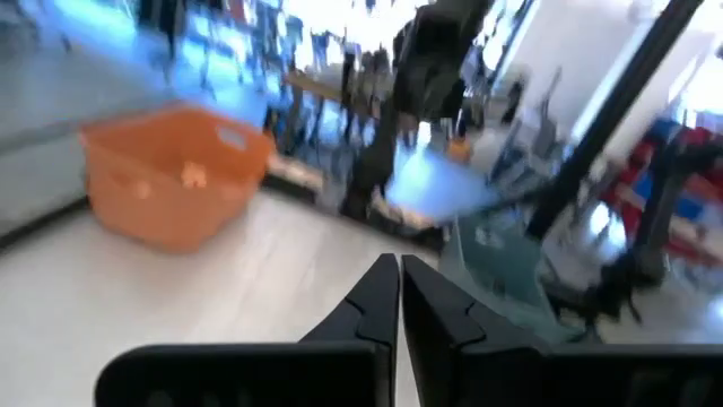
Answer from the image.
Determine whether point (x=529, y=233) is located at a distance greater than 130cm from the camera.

No

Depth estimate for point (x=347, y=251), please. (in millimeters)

About 683mm

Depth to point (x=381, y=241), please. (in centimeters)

About 76.4cm

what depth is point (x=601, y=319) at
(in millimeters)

About 843mm

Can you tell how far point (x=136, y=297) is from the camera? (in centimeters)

About 42.8cm

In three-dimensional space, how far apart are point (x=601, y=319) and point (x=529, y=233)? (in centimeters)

About 32.2cm

